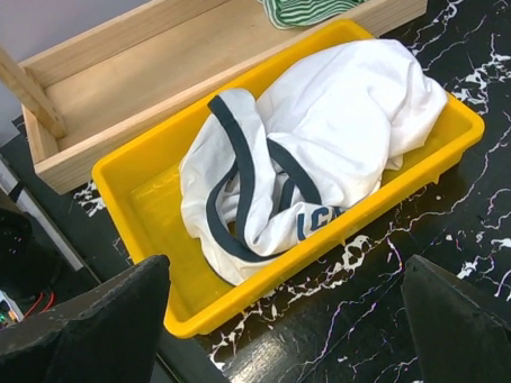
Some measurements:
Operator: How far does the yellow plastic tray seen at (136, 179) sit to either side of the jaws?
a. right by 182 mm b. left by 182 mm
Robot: b
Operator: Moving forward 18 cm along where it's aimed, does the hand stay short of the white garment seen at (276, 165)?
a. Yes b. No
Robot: a
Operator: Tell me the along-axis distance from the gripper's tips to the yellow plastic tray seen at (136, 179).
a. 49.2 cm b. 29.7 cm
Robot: b
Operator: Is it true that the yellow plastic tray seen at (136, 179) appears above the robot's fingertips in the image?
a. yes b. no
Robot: a
